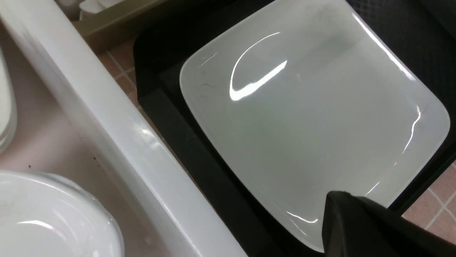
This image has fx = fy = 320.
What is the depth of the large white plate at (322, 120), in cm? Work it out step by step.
Physical size: about 24.4 cm
Opposite edges: (232, 27), (394, 198)
Size in the image = sqrt((394 - 232)^2 + (198 - 27)^2) = 236 px
Distance = focal length * physical size / size in the image = 320 * 24.4 / 236 = 33.1 cm
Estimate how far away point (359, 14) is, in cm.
40.6
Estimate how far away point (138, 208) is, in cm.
25.1
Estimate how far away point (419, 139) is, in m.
0.351
